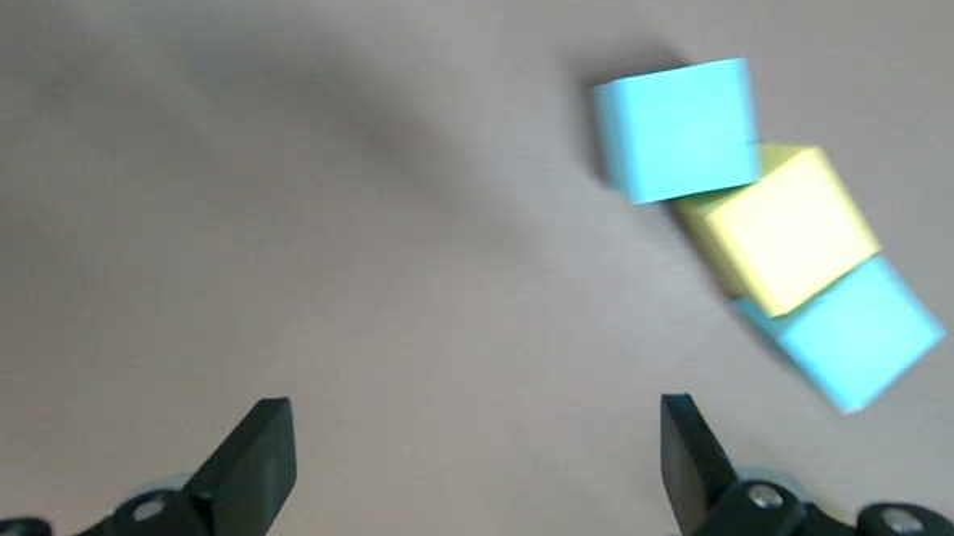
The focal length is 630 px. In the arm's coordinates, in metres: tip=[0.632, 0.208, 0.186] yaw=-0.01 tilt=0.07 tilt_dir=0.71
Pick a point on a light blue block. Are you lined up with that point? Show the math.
Light blue block: at (856, 336)
Going straight down, the gripper lands at: (481, 258)
Offset right in the image ≈ 0.190 m
Offset up in the image ≈ -0.034 m
Image right, in the arm's axes = (cos(yaw), sin(yaw)) = (cos(-0.01), sin(-0.01)) = (1.000, -0.010)
Image up, in the arm's axes = (-sin(yaw), cos(yaw)) = (0.010, 1.000)
Move = offset right × image right + offset up × image up = 0.190 × (1.000, -0.010) + (-0.034) × (0.010, 1.000) = (0.190, -0.036) m
Goal = tip + move = (0.632, 0.208) + (0.190, -0.036) = (0.822, 0.172) m
Distance to move = √(0.190² + (-0.036)²) = 0.193 m
Lined up (within 0.02 m)? 0.193 ≥ 0.02, so no
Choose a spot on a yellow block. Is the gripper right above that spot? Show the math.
Yellow block: at (780, 238)
Going straight down, the gripper lands at: (481, 258)
Offset right in the image ≈ 0.147 m
Offset up in the image ≈ 0.018 m
Image right, in the arm's axes = (cos(yaw), sin(yaw)) = (cos(-0.01), sin(-0.01)) = (1.000, -0.010)
Image up, in the arm's axes = (-sin(yaw), cos(yaw)) = (0.010, 1.000)
Move = offset right × image right + offset up × image up = 0.147 × (1.000, -0.010) + 0.018 × (0.010, 1.000) = (0.147, 0.017) m
Goal = tip + move = (0.632, 0.208) + (0.147, 0.017) = (0.779, 0.225) m
Distance to move = √(0.147² + 0.017²) = 0.148 m
Lined up (within 0.02 m)? 0.148 ≥ 0.02, so no
